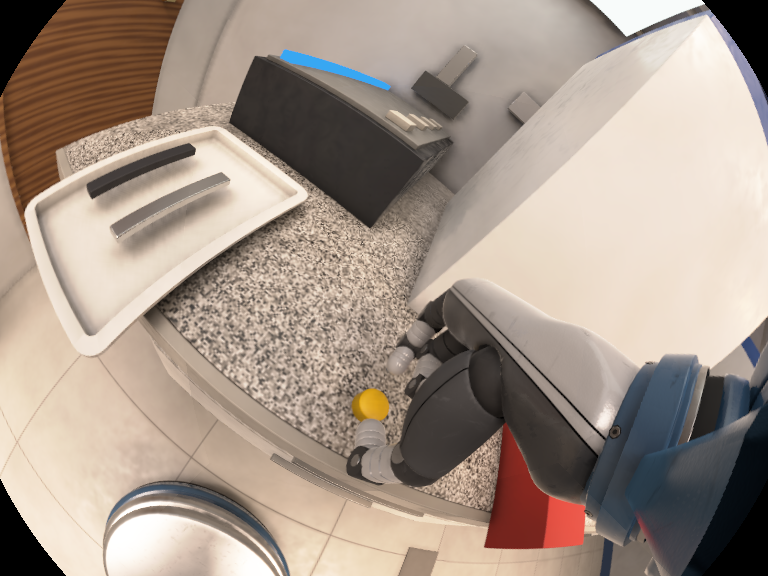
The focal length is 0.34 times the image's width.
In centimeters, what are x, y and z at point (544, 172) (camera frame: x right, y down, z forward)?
(16.9, -12.1, 21.6)

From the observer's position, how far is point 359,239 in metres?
0.370

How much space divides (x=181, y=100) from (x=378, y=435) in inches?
62.15

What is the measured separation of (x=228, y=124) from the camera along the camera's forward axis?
0.351 m

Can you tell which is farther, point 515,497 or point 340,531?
point 340,531

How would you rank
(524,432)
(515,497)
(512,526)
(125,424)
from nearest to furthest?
(524,432) → (512,526) → (515,497) → (125,424)

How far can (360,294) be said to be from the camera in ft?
1.013

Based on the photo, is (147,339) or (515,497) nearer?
(515,497)

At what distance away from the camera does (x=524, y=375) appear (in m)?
0.075

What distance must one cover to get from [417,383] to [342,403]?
0.077 metres

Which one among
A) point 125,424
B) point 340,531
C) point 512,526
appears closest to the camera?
point 512,526

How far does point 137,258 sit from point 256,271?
0.418 feet

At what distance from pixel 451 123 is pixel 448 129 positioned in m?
0.023

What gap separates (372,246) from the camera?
0.379 metres

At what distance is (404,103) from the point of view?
633 millimetres

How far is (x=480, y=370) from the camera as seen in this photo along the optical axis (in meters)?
0.093

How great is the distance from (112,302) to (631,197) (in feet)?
1.616

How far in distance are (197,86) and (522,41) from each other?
1.444 meters

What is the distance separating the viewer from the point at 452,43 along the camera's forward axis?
0.530 metres

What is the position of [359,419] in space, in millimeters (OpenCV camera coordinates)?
(-22, 119, 213)

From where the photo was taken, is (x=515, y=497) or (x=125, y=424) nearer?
(x=515, y=497)

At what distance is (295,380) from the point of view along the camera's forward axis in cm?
20.4

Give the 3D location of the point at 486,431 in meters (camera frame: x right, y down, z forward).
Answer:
(0.042, 0.059, 0.090)
